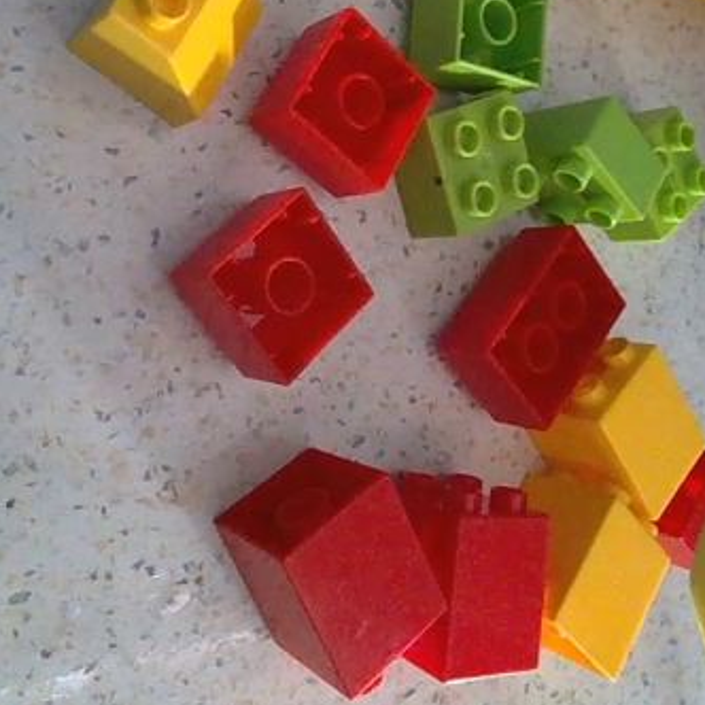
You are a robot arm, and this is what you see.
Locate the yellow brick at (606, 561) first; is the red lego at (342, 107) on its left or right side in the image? left
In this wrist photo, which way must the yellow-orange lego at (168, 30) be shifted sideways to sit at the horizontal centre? right
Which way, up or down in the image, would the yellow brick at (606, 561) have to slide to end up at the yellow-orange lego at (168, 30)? up
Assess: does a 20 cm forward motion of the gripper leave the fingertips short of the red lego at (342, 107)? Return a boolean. false
